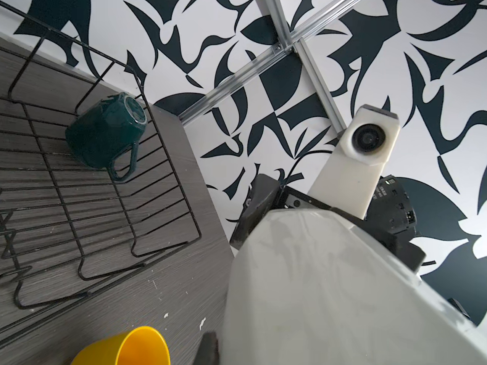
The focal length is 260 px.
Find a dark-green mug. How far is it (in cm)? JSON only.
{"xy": [107, 130], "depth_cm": 39.1}
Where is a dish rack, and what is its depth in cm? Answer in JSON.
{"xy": [51, 227], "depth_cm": 36.0}
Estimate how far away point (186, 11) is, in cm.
57.4
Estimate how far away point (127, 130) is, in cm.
39.7
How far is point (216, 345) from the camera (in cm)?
8.0
